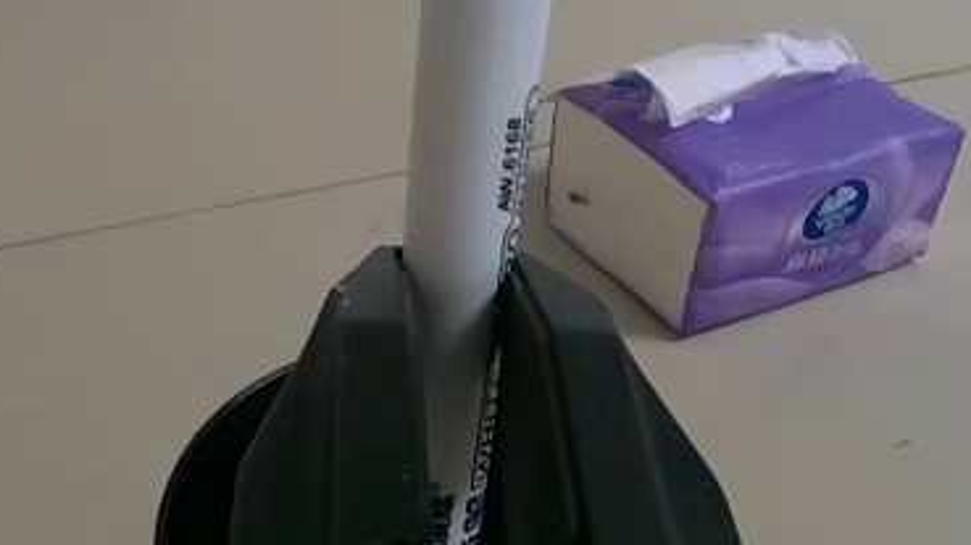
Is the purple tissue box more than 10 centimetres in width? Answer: No.
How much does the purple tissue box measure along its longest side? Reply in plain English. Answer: It's 14.7 centimetres long.
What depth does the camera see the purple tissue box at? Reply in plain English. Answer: Approximately 34.5 centimetres.
